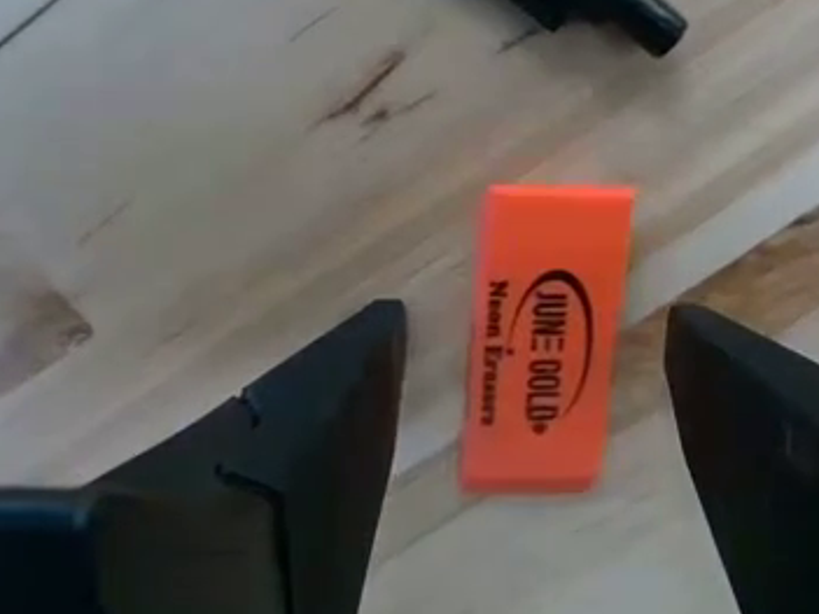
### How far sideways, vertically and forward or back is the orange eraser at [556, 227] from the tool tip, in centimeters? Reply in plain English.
To touch the orange eraser, the robot must shift its gripper 0.0cm to the right, 2.0cm up and 0.6cm back.

